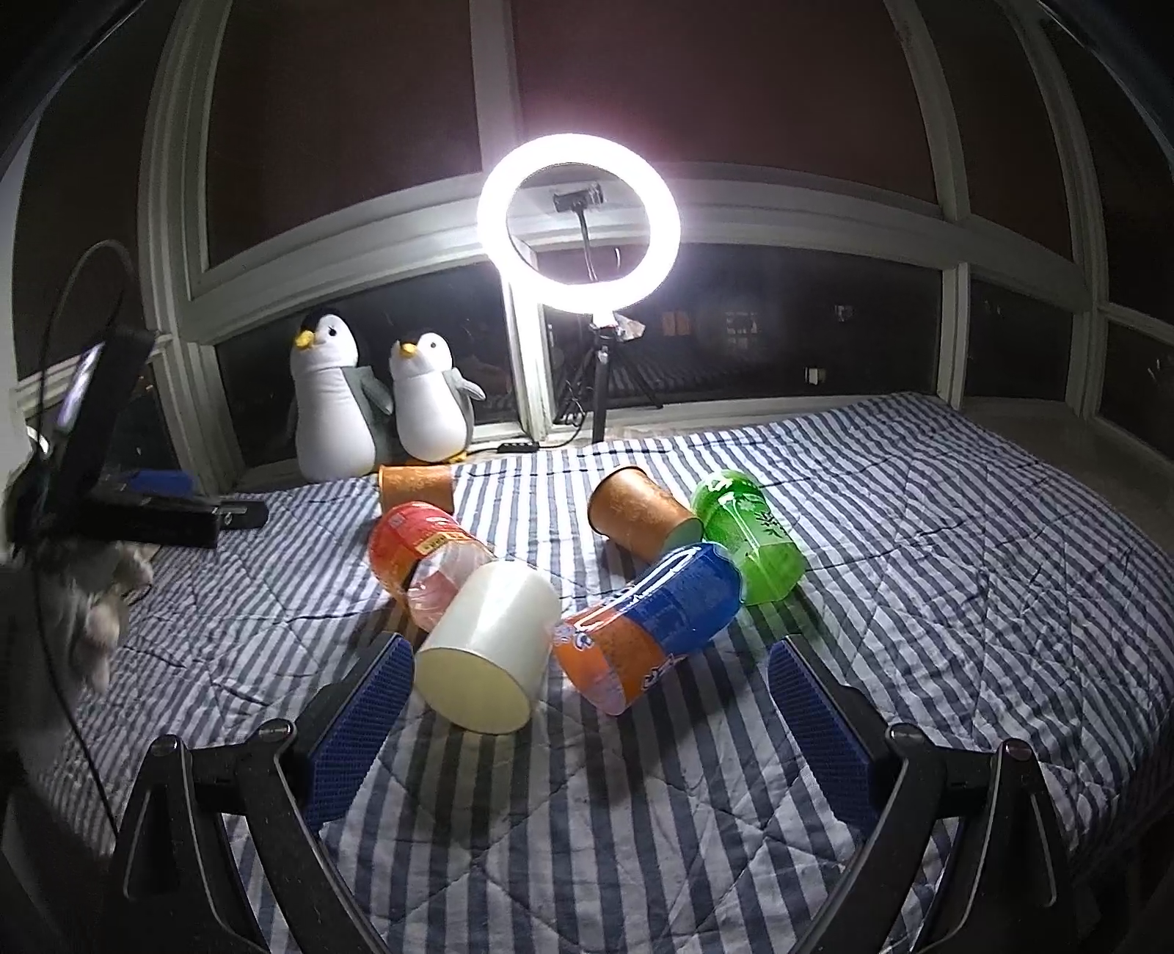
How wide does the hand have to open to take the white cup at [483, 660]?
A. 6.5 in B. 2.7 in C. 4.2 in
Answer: B.
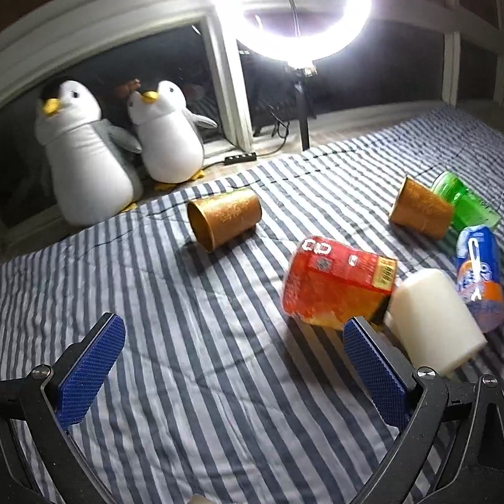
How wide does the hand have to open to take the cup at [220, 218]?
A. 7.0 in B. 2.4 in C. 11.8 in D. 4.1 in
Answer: B.
